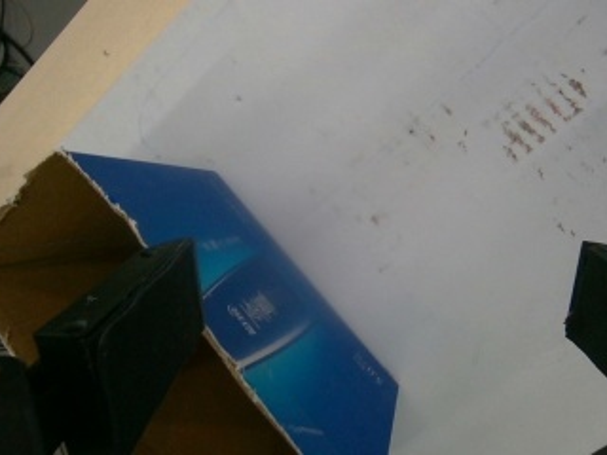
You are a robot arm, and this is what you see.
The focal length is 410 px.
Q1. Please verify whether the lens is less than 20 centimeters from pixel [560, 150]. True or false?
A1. false

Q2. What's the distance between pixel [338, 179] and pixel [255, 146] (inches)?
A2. I get 3.1 inches.

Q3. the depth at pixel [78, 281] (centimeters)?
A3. I'd estimate 30.1 centimeters.

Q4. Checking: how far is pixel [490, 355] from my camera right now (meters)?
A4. Somewhere near 0.322 meters.

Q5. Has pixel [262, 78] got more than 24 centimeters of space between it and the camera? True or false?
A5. true

